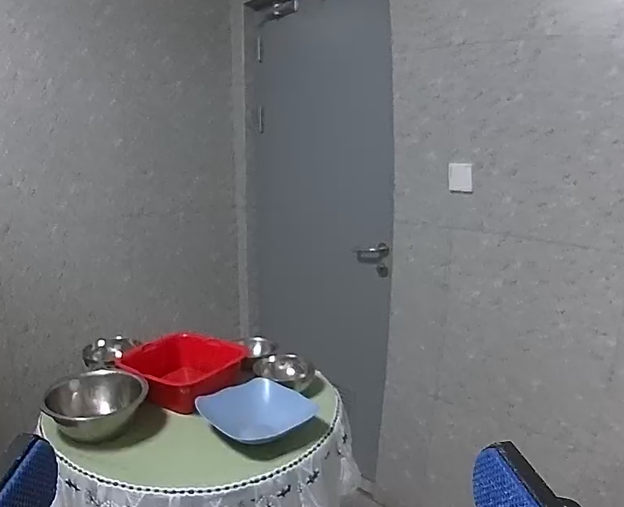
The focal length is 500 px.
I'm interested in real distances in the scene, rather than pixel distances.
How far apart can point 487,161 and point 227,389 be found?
104.5 cm

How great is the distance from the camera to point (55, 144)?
181.6 centimetres

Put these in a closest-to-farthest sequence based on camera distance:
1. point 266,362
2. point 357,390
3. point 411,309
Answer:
point 266,362 < point 411,309 < point 357,390

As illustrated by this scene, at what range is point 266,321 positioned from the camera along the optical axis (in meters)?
2.550

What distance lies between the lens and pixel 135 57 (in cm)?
200.1

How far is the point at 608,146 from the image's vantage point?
119.8 cm

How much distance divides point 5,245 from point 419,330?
1615 mm

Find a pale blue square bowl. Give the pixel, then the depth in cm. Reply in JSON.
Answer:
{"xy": [256, 410], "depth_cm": 94.4}

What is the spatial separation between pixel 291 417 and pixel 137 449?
29.6 cm

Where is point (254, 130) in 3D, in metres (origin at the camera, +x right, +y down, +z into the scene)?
(-0.270, -0.602, 2.412)

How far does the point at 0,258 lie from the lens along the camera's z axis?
5.621 feet

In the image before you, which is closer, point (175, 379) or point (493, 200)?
point (175, 379)

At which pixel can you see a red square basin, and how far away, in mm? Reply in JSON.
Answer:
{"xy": [179, 366], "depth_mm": 1163}

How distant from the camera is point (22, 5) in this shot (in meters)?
1.600

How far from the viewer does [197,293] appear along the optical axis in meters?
2.424

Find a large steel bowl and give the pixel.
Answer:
[94, 402]

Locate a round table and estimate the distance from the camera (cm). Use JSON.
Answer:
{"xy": [138, 455], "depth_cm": 82.5}

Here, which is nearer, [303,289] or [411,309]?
[411,309]

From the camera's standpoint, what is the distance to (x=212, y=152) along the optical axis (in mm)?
2363

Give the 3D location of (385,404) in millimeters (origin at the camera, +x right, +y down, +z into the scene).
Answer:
(298, 593, 1933)

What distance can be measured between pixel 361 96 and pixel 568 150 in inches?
34.34
